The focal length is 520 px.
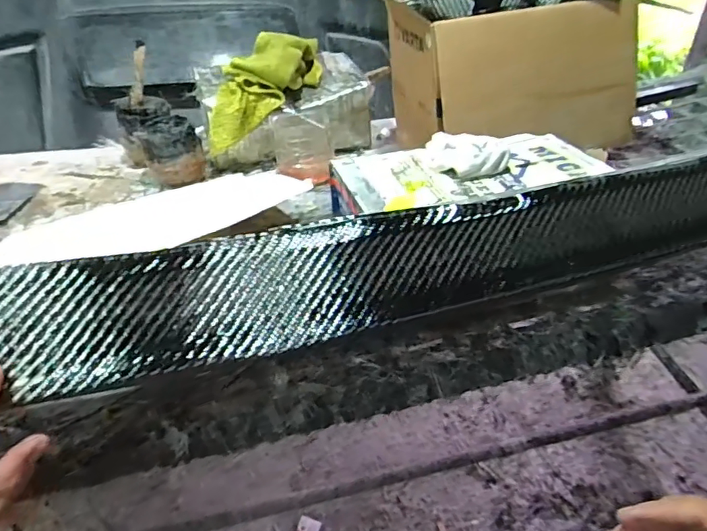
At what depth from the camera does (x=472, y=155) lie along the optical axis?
44.9 centimetres

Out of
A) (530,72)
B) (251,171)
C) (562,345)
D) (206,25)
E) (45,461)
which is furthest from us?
(206,25)

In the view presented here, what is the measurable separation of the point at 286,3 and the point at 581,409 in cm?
139.8

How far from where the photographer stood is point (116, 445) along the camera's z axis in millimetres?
362

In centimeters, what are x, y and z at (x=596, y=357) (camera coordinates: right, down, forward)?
(20.4, 7.7, 43.4)

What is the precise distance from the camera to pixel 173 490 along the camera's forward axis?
114.0 centimetres

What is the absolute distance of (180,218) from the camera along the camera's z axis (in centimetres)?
66.8

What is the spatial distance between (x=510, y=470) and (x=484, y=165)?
972 millimetres

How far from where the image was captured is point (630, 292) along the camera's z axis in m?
0.47

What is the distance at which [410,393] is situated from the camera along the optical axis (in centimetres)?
40.4

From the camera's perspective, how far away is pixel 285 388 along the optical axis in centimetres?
40.2

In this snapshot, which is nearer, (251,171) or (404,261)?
(404,261)

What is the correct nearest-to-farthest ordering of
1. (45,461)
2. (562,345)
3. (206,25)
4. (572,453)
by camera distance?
1. (45,461)
2. (562,345)
3. (572,453)
4. (206,25)

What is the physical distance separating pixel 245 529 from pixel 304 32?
4.394ft

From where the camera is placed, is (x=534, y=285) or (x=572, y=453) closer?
(x=534, y=285)

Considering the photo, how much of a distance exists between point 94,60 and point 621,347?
61.05 inches

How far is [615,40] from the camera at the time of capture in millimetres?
606

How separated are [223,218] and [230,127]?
139mm

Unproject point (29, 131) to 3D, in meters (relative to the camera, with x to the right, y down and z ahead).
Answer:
(-0.888, -0.368, 1.455)

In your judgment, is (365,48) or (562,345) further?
(365,48)

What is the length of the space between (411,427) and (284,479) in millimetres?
330

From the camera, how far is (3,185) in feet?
2.50

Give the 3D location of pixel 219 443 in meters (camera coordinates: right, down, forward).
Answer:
(-0.096, 0.127, 0.375)
